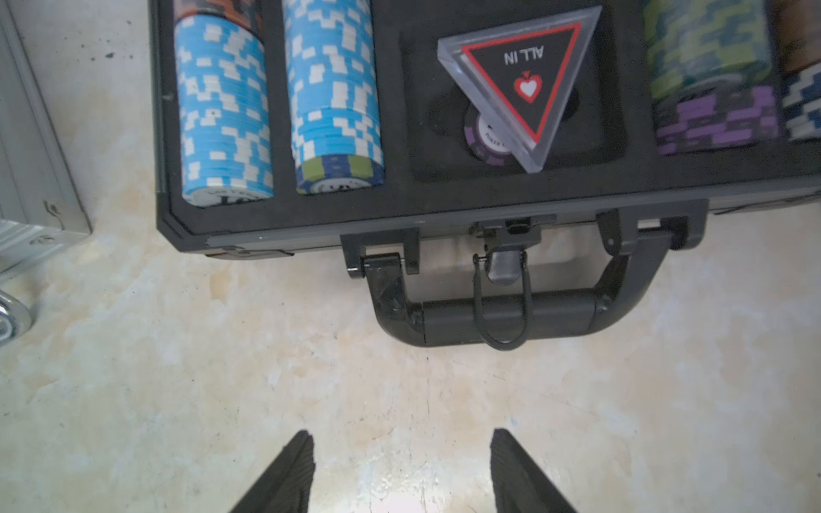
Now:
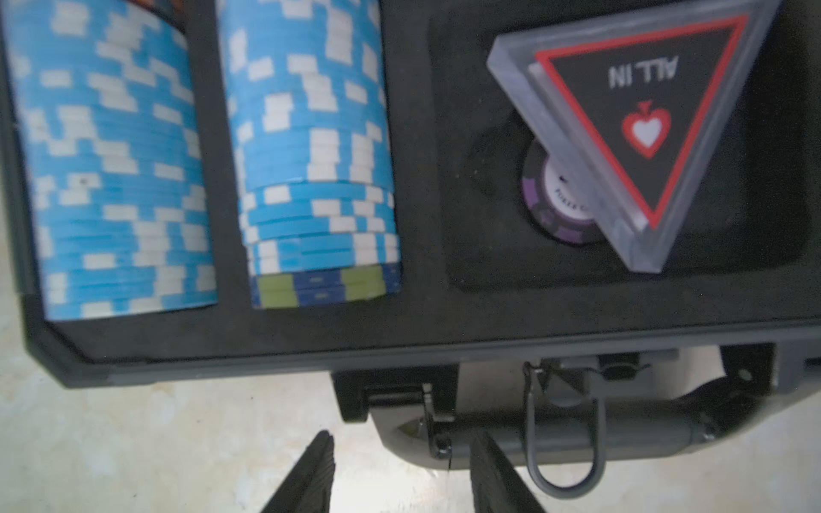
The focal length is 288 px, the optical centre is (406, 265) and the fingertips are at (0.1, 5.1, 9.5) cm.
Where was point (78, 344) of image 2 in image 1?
[187, 225]
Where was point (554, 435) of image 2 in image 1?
[496, 309]
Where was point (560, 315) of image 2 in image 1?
[481, 195]
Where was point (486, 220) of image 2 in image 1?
[439, 149]
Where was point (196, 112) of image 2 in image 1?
[266, 86]
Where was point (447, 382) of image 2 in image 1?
[414, 243]
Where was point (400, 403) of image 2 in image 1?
[384, 263]
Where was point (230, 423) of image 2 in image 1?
[266, 322]
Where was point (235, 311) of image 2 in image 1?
[283, 201]
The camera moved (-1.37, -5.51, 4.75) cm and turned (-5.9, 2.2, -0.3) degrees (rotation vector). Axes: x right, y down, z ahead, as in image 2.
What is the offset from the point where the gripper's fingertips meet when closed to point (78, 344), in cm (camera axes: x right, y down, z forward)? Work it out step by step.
Match in image 1: (187, 225)
Lens distortion: small
With the camera's turn undone = (187, 225) rotated by (5.9, -2.2, 0.3) degrees = (165, 191)
Disparity in y = 191 − 344 = -153 px
Pixels from centre = 191 − 265 = -74 px
Depth = (focal length × move down − pixels from centre × move ahead) ÷ disparity = (288 × (-5.51) − (-74) × 4.75) ÷ (-153) = (-1586.88 − (-351.5)) ÷ (-153) = -1235.38 ÷ (-153) = 8.1 cm
Right of the camera = (x − centre x) × depth ÷ focal length = (78 − 406) × 8.1 ÷ 288 = -9.2 cm
Down from the camera = (y − centre y) × depth ÷ focal length = (344 − 265) × 8.1 ÷ 288 = 2.2 cm
Offset = (right, down, depth) − fingertips = (-9.2, 2.2, 8.1) − (0.1, 5.1, 9.5) = (-9.3, -2.9, -1.4) cm
Between the fingers? no
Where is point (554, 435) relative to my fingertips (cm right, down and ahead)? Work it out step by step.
Match in image 1: (496, 309)
Lens distortion: small
With the camera's turn undone = (496, 309) rotated by (5.9, -2.2, 0.3) degrees = (483, 279)
Disparity in y = 279 − 435 = -156 px
Pixels from centre = 279 − 265 = 14 px
Depth = (focal length × move down − pixels from centre × move ahead) ÷ disparity = (288 × (-5.51) − 14 × 4.75) ÷ (-156) = (-1586.88 − 66.5) ÷ (-156) = -1653.38 ÷ (-156) = 10.6 cm
Right of the camera ≈ 5.5 cm
Down from the camera ≈ 5.8 cm
Offset = (right, down, depth) − fingertips = (5.5, 5.8, 10.6) − (0.1, 5.1, 9.5) = (5.4, 0.7, 1.1) cm
Between the fingers? no
